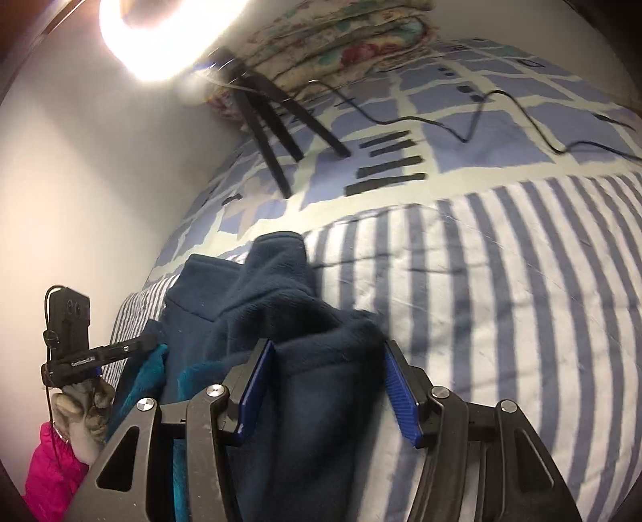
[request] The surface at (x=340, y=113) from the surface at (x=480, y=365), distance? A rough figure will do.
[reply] 49 centimeters
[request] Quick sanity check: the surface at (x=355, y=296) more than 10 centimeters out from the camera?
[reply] yes
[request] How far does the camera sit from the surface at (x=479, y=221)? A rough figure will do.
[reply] 13 centimeters
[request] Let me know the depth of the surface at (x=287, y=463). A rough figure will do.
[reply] 9 centimeters
